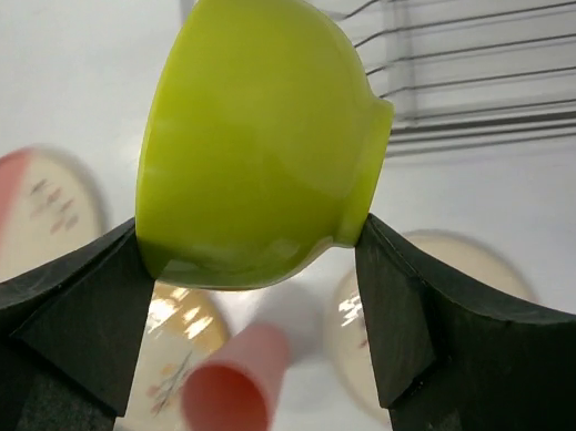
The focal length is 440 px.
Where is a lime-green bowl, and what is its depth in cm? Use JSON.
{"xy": [266, 134], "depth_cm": 11.2}
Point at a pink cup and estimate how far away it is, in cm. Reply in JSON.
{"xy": [232, 391], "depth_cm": 43.8}
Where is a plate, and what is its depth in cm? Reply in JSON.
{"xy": [345, 330], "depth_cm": 46.9}
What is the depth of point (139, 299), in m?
0.123
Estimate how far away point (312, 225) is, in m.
0.123
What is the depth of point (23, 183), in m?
0.575
